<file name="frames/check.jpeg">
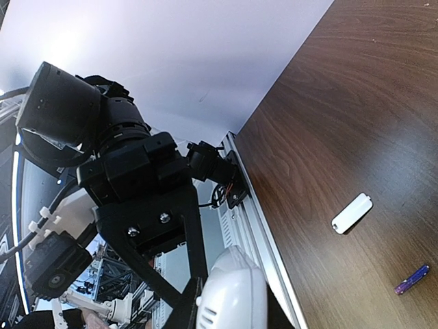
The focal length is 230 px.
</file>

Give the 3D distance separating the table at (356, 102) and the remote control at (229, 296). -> approx 394 mm
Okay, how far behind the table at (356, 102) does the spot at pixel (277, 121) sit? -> 203 mm farther.
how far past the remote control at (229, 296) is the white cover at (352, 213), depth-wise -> 217 mm behind.
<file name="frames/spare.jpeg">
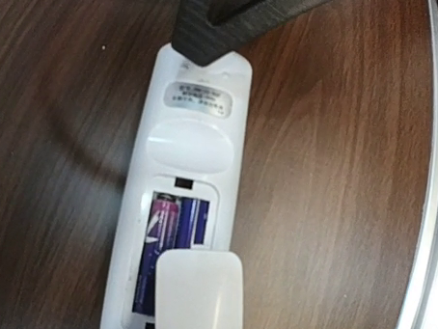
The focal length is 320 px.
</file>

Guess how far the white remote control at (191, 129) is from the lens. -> It's 123 mm away.
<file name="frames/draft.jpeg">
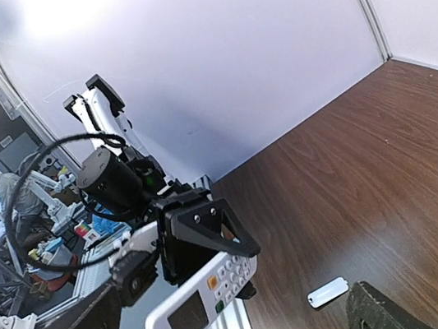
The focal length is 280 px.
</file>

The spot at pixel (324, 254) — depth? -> The depth is 427 mm.
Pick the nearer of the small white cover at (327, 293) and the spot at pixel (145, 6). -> That's the small white cover at (327, 293).
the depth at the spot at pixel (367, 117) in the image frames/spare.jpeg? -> It's roughly 169 mm from the lens.
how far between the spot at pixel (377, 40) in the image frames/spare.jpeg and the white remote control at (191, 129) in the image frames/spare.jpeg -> My estimate is 150 mm.
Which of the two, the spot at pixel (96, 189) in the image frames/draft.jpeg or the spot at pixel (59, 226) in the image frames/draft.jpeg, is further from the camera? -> My answer is the spot at pixel (59, 226) in the image frames/draft.jpeg.
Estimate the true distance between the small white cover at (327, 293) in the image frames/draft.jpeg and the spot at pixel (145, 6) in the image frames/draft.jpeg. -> Roughly 740 mm in a straight line.
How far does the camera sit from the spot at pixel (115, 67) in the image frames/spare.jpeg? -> The camera is 150 mm from the spot at pixel (115, 67) in the image frames/spare.jpeg.
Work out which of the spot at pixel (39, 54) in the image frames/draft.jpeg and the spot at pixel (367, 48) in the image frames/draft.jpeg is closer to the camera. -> The nearer one is the spot at pixel (39, 54) in the image frames/draft.jpeg.
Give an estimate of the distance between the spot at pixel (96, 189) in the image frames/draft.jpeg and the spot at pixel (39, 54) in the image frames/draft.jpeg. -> Estimated: 590 mm.
